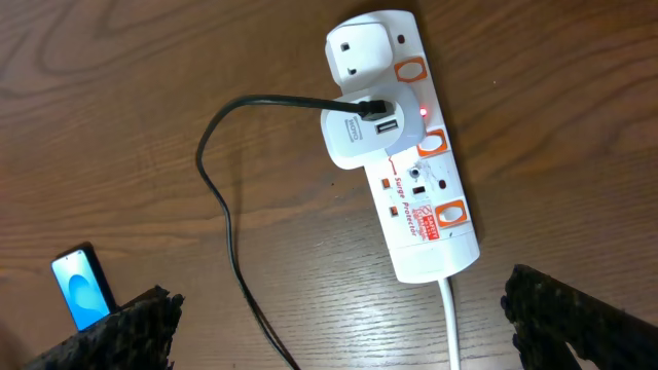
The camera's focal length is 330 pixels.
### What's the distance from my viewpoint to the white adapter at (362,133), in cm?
22.1

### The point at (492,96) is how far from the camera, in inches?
9.7

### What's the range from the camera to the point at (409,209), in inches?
9.9

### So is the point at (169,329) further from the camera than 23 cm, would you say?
no

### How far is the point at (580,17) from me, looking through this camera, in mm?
224

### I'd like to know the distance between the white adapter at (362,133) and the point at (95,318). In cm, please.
41.3

